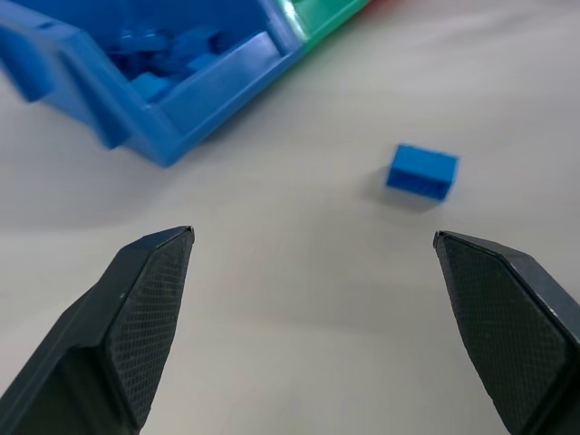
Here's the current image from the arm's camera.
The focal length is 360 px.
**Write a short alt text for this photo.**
A small blue block sits on a pale surface between two black gripper fingers, with colored bins behind.

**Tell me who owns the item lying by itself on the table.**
I can't tell who owns it from the photo.

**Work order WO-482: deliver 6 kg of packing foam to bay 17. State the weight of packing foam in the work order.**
The work order calls for 6 kg of packing foam.

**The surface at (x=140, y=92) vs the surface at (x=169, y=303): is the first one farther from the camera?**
yes

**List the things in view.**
blue block, blue bin with blue pieces, green bin, part of something red, black gripper fingers, pale surface

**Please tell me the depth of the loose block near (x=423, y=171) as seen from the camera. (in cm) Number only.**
17.8

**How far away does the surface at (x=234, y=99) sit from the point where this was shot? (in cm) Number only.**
19.7

